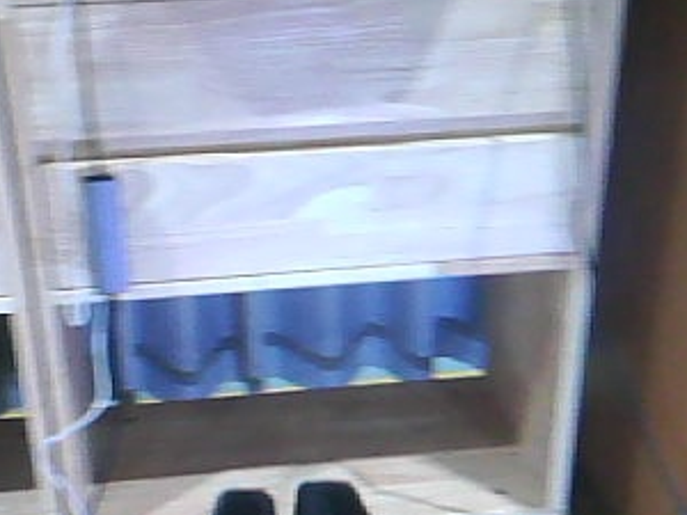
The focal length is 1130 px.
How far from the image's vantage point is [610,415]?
1520 mm

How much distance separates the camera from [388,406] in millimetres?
1581

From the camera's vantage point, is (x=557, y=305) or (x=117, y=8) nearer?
(x=117, y=8)

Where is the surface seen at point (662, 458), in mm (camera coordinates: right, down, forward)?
(383, 243, 1386)

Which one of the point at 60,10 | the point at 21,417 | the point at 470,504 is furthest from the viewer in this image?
the point at 21,417

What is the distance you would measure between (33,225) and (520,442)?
719 millimetres

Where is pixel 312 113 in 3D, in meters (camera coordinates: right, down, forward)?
(-0.030, -0.139, 1.092)

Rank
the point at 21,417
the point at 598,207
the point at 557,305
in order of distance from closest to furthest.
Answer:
the point at 598,207 < the point at 557,305 < the point at 21,417

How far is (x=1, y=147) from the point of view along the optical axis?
1051 mm

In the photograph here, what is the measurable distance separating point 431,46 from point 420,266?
9.19 inches

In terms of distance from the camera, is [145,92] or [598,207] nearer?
[145,92]

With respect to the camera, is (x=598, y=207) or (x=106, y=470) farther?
(x=106, y=470)

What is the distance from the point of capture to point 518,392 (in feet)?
4.837

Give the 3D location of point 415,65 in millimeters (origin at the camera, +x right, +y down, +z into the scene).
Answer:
(68, -182, 1086)

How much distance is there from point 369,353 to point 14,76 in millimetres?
794

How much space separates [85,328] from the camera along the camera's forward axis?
4.154 feet

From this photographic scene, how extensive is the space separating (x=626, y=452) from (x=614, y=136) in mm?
410

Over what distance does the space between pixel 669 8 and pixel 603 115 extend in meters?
0.186

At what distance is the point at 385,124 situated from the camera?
1110 millimetres

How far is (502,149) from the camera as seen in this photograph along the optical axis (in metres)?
1.140

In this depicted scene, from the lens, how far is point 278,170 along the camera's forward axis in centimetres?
111.1

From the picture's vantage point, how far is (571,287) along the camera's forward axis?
125.6 cm

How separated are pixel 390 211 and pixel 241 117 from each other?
0.597ft
